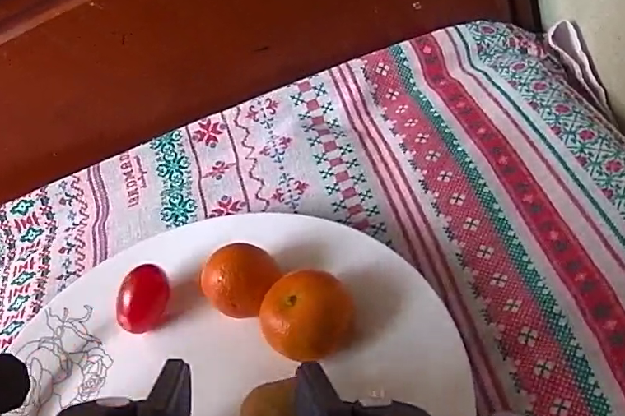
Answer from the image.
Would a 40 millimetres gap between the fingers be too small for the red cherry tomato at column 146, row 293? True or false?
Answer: False
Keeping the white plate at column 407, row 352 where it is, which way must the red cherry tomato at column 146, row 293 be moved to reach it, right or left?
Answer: Right
